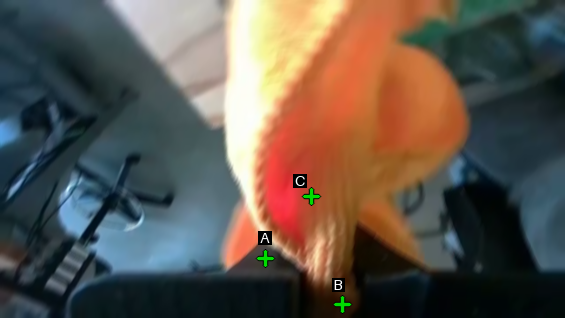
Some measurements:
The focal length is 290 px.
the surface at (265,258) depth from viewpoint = 6 cm
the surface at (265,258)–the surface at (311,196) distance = 2 cm
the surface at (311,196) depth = 7 cm
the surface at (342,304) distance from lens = 6 cm
